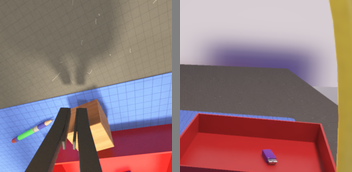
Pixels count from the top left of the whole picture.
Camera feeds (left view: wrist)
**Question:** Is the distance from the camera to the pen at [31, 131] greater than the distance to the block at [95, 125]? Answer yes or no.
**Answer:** Yes.

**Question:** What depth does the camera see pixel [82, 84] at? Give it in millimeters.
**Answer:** 142 mm.

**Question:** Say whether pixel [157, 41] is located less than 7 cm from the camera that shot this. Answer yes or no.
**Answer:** No.

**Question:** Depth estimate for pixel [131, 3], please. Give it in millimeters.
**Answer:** 101 mm.

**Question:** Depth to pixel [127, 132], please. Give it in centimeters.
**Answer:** 17.4 cm.

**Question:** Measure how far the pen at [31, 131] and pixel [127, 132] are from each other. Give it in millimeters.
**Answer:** 161 mm.

